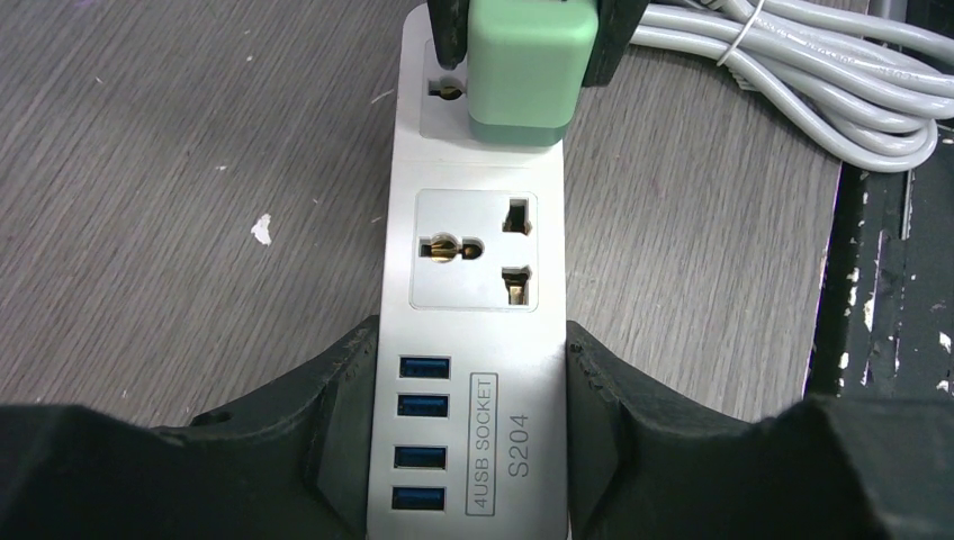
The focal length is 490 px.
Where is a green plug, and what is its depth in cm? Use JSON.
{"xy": [531, 36], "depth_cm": 9.4}
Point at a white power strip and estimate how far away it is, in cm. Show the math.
Pixel: (468, 438)
Edges: (384, 272), (564, 272)
Span in the image = 564 - 384 = 180 px
Real span: about 4.7 cm
Depth = focal length * real span / span in the image = 490 * 4.7 / 180 = 12.8 cm
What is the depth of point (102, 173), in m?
0.161
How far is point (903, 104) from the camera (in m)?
0.175
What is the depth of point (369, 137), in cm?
17.4
